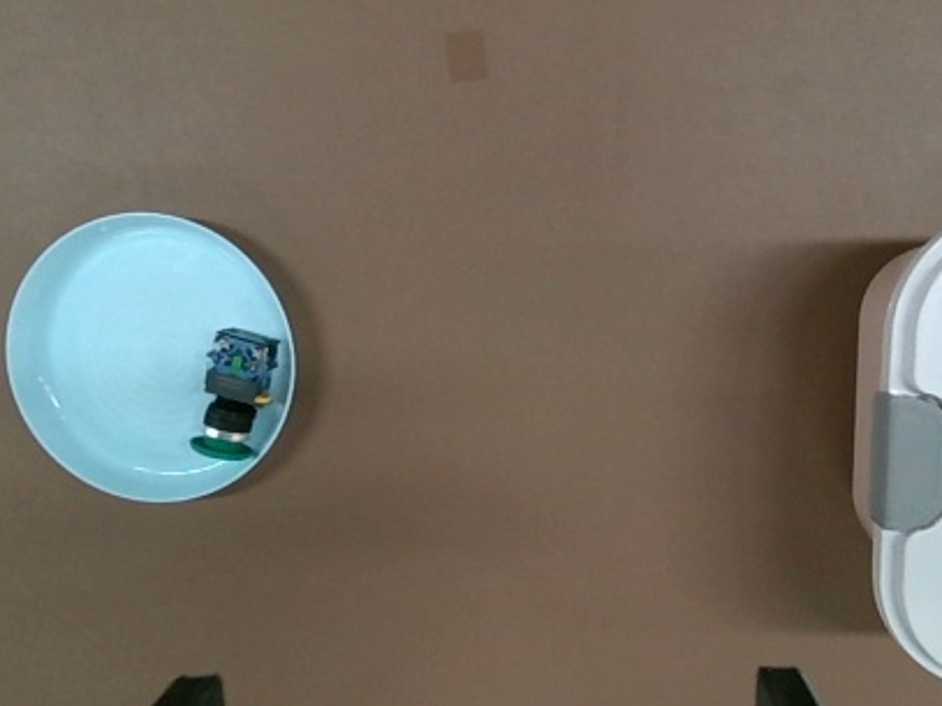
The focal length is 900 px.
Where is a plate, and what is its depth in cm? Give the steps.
Location: (126, 297)
Opposite edges: (151, 214), (151, 501)
Span in pixels = 501 - 214 = 287 px
True span ≈ 18.5 cm
Distance = focal length × true span / span in pixels = 900 × 18.5 / 287 = 58.0 cm
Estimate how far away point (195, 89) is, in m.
0.557
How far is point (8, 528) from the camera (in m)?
0.604
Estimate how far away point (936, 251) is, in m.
0.405
